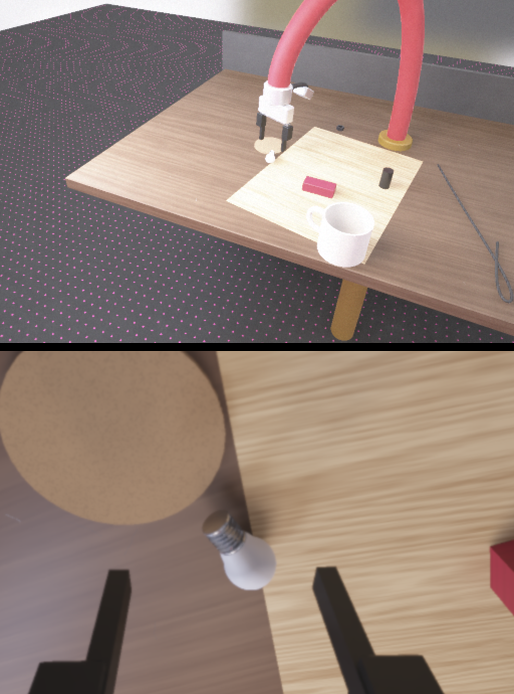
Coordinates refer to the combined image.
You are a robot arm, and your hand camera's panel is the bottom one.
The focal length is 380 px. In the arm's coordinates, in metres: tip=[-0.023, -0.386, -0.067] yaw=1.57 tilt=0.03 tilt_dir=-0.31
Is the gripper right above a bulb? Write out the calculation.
Bulb: at (241, 551)
Where the gripper would land: (219, 538)
Error right in the image ≈ 0.009 m
Error up in the image ≈ -0.005 m
Image right, in the arm's axes = (cos(yaw), sin(yaw)) = (cos(1.57), sin(1.57)) = (0.001, 1.000)
Image up, in the arm's axes = (-sin(yaw), cos(yaw)) = (-1.000, 0.001)
Move = error right × image right + error up × image up = 0.009 × (0.001, 1.000) + (-0.005) × (-1.000, 0.001) = (0.005, 0.009) m
Goal = tip + move = (-0.023, -0.386) + (0.005, 0.009) = (-0.018, -0.377) m
Length of the move = √(0.005² + 0.009²) = 0.010 m
Lined up (within 0.02 m)? 0.010 < 0.02, so yes
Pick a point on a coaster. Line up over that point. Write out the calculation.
Coaster: at (111, 422)
Where the gripper would land: (219, 538)
Error right in the image ≈ -0.041 m
Error up in the image ≈ 0.048 m
Image right, in the arm's axes = (cos(yaw), sin(yaw)) = (cos(1.57), sin(1.57)) = (0.001, 1.000)
Image up, in the arm's axes = (-sin(yaw), cos(yaw)) = (-1.000, 0.001)
Move = error right × image right + error up × image up = -0.041 × (0.001, 1.000) + 0.048 × (-1.000, 0.001) = (-0.048, -0.041) m
Goal = tip + move = (-0.023, -0.386) + (-0.048, -0.041) = (-0.071, -0.427) m
Length of the move = √((-0.048)² + (-0.041)²) = 0.063 m
Already lined up (within 0.02 m)? 0.063 ≥ 0.02, so no
